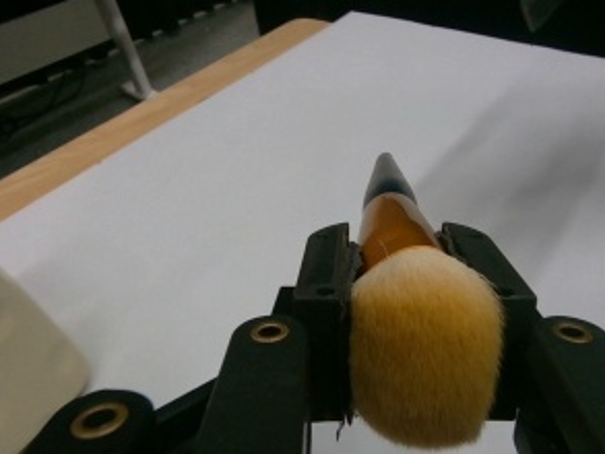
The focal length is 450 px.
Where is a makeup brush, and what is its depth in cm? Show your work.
Location: (428, 320)
Endpoints: (351, 298), (498, 303)
Size in pixels = √((498 - 351)² + (303 - 298)²) = 147 px
Physical size ≈ 2.5 cm
Depth = focal length × physical size / size in pixels = 450 × 2.5 / 147 = 7.7 cm
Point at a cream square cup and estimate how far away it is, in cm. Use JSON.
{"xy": [1, 368], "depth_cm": 19.4}
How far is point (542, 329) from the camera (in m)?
0.07
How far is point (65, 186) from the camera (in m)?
0.38
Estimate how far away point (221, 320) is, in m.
0.27
